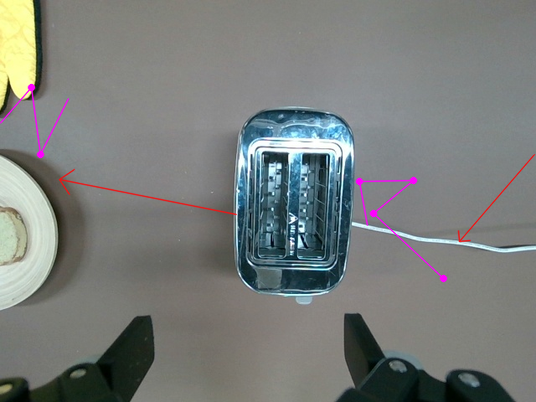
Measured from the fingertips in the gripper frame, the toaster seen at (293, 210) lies 4 cm to the right, 2 cm up and 26 cm forward.
